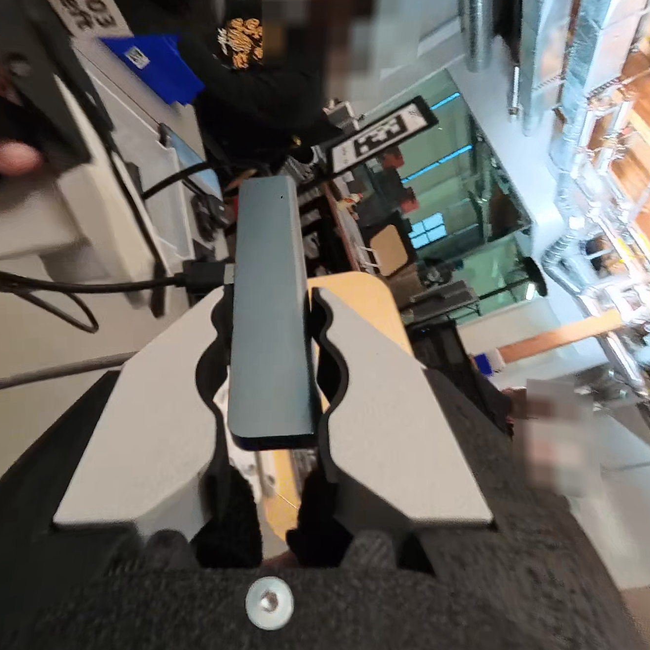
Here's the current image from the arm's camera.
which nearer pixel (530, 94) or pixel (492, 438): Pixel (492, 438).
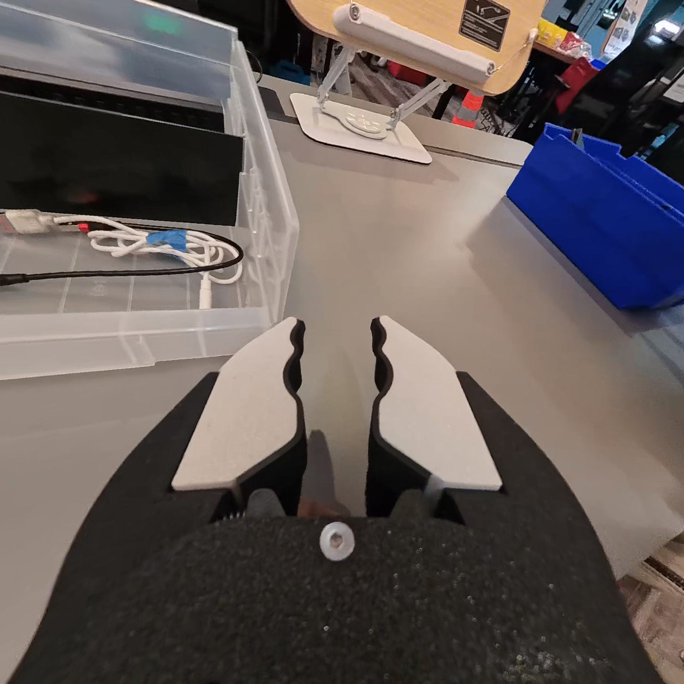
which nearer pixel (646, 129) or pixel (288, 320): Pixel (288, 320).
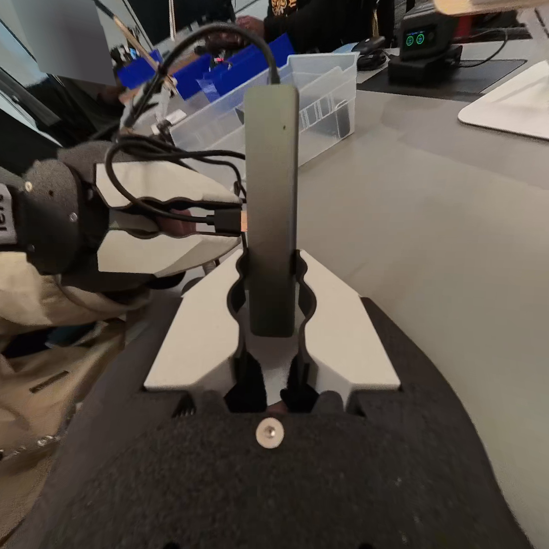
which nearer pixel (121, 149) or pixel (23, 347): Pixel (121, 149).
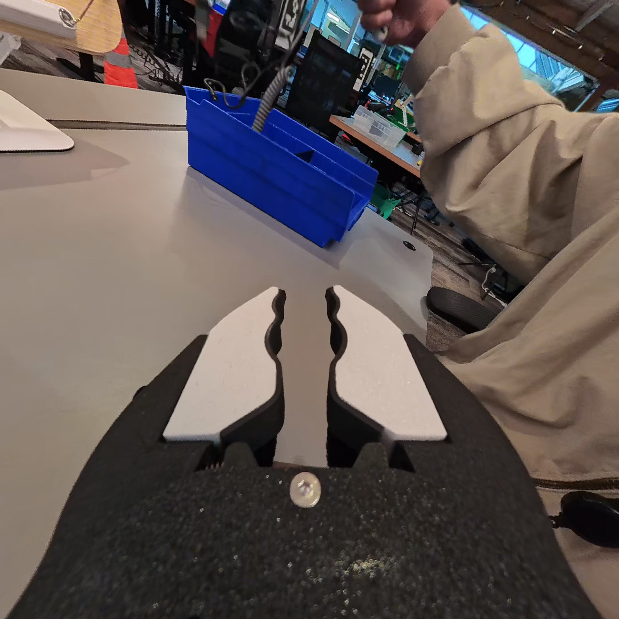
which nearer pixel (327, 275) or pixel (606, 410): Pixel (606, 410).
